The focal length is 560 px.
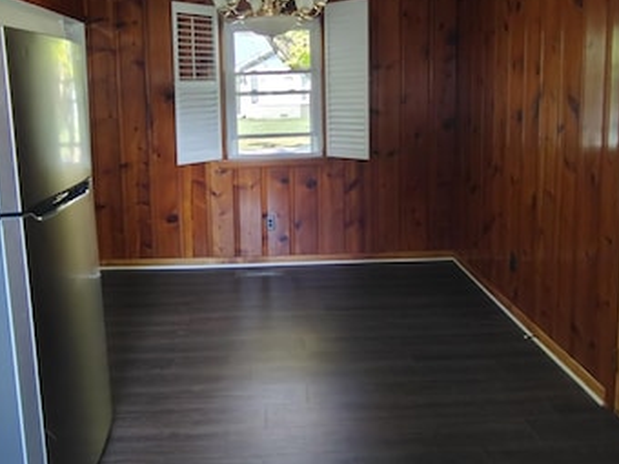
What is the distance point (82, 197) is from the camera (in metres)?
2.15

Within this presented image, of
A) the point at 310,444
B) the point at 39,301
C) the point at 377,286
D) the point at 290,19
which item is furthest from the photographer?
the point at 377,286

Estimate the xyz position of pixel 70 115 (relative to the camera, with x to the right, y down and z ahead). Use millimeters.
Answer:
(-882, -431, 1989)

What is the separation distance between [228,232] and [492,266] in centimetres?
213

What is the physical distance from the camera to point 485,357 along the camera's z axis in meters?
3.20

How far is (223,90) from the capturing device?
4.60 metres

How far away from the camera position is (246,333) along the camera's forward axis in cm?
349

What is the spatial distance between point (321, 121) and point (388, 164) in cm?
68

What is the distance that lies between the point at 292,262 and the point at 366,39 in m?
1.97

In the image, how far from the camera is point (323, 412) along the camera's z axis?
2690mm

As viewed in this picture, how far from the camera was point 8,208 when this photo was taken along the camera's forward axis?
1635mm

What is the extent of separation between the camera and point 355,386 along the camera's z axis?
2.90m

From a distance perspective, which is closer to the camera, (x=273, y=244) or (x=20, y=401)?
(x=20, y=401)

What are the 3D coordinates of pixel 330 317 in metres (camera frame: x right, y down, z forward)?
(0.13, 0.54, 3.73)

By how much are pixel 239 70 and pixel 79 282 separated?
2.93 m

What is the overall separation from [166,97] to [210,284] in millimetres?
1571

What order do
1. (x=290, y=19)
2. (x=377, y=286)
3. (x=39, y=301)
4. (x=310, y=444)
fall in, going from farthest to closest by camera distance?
(x=377, y=286)
(x=290, y=19)
(x=310, y=444)
(x=39, y=301)

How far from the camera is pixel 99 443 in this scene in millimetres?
2347

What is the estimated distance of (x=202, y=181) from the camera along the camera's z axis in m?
4.70

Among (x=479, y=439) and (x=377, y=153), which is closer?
(x=479, y=439)

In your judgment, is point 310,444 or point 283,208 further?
point 283,208

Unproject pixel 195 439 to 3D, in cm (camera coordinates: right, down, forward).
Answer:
(-49, 87, 250)

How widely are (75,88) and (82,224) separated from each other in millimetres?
527
